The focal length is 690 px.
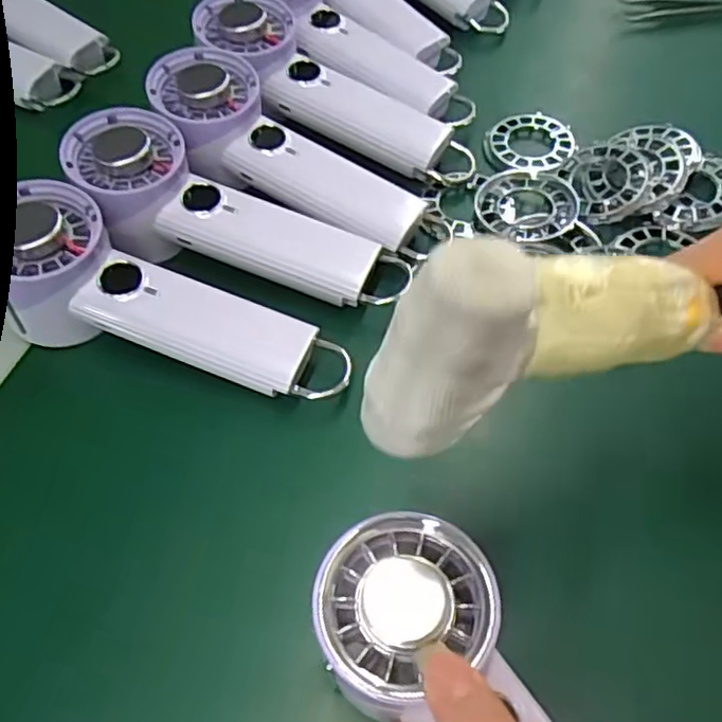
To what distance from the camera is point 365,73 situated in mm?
447

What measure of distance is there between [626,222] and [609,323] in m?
0.233

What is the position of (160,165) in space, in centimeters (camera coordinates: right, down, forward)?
(-10.7, -10.4, 36.4)

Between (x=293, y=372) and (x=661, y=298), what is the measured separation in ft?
0.577

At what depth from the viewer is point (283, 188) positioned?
1.287ft

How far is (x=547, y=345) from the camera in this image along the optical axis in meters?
0.190

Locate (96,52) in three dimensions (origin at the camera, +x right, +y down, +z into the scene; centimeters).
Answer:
(-19.5, -22.8, 50.7)

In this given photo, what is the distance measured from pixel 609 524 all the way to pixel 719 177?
0.235m

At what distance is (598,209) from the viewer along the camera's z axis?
405 millimetres

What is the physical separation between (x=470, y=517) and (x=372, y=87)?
0.278 metres

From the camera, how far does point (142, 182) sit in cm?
36.0

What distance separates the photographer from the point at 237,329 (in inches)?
13.39

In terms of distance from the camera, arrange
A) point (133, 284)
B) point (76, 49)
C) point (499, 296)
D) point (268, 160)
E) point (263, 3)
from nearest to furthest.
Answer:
point (499, 296) → point (133, 284) → point (268, 160) → point (263, 3) → point (76, 49)

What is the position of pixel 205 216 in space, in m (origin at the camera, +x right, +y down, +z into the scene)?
(-0.082, -0.077, 0.365)

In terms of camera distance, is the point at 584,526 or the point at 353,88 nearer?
the point at 584,526

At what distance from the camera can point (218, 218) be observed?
365 millimetres

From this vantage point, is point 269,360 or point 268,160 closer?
point 269,360

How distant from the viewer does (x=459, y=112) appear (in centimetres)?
45.9

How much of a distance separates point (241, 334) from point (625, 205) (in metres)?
0.230

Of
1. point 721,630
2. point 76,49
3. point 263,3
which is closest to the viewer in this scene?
point 721,630

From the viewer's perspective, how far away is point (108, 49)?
20.11 inches

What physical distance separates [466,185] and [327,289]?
125 mm
